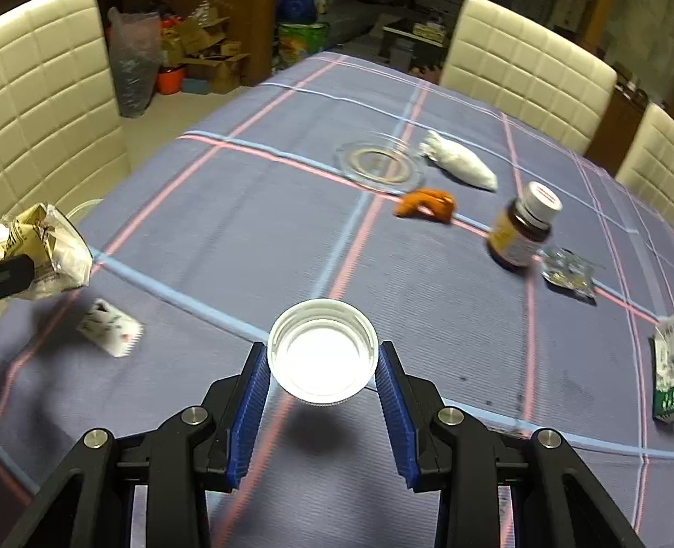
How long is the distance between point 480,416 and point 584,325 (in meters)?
0.15

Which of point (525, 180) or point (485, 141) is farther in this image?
point (485, 141)

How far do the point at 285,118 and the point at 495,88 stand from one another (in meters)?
0.56

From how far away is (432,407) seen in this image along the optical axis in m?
0.08

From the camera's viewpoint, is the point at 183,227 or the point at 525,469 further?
the point at 183,227

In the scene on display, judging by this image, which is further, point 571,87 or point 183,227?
point 571,87

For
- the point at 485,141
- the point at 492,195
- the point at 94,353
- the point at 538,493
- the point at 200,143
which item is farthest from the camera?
the point at 485,141

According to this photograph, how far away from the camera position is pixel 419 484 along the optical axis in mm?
62

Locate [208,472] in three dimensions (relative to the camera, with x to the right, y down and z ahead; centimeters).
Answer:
(-2.7, 4.2, 5.8)

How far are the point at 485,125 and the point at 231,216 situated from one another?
16.10 inches

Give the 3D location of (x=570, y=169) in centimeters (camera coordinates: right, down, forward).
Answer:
(38.3, -16.9, 43.4)

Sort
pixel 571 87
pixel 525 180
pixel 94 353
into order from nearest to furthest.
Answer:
pixel 94 353
pixel 525 180
pixel 571 87

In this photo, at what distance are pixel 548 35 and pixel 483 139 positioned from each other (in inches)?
17.52

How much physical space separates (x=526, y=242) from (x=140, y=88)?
2307 mm

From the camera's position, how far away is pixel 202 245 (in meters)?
0.22

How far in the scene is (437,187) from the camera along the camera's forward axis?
31.1 centimetres

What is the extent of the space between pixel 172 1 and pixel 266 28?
797mm

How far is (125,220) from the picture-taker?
0.23 m

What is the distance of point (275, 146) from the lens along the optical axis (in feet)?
1.01

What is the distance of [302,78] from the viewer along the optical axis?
43.2cm

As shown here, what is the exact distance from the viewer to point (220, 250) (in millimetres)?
223

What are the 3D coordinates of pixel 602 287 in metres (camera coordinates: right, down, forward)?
(0.282, 0.015, 0.275)

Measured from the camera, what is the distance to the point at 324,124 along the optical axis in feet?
1.15
